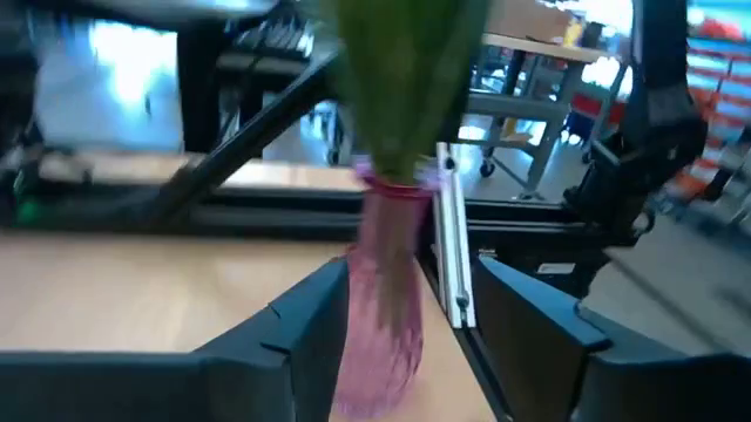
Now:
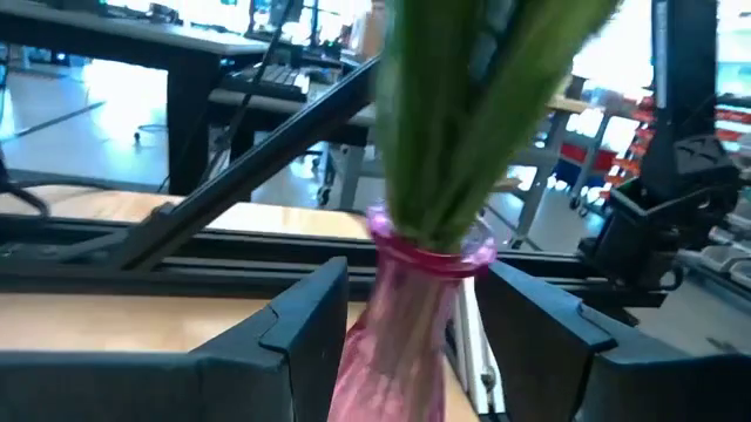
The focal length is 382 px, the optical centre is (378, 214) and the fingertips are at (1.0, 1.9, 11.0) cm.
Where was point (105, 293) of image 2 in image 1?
[145, 238]
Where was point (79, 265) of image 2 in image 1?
[122, 215]
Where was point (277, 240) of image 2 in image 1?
[287, 194]
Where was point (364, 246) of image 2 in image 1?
[361, 196]
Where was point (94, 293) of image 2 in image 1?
[136, 239]
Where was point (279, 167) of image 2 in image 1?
[286, 126]
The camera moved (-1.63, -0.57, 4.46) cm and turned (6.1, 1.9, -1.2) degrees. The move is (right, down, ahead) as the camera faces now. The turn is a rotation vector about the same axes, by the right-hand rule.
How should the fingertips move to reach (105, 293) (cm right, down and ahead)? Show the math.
Same point in image 1: (145, 238)
Lens distortion: small, but the point shifts too little to triangulate reliably
Estimated depth: about 26.2 cm
Right of the camera: about -19.0 cm
Down from the camera: about 5.5 cm
From the fingertips = (right, down, depth) - fingertips = (-19.0, 5.5, 26.2) - (1.0, 1.9, 11.0) = (-20.0, 3.6, 15.2) cm
Between the fingers? no
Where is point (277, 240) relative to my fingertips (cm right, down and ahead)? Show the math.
Same point in image 1: (287, 194)
Lens distortion: small
Without the rotation = (287, 194) rotated by (-6.1, -1.9, 1.2) degrees = (274, 233)
Disparity in y = 233 - 240 = -7 px, too small to triangulate
Estimated depth: about 33.3 cm
Right of the camera = (x - centre x) * depth / focal length = (277 - 378) * 33.3 / 382 = -8.8 cm
Down from the camera = (y - centre y) * depth / focal length = (240 - 214) * 33.3 / 382 = 2.3 cm
From the fingertips = (right, down, depth) - fingertips = (-8.8, 2.3, 33.3) - (1.0, 1.9, 11.0) = (-9.8, 0.4, 22.3) cm
Between the fingers? no
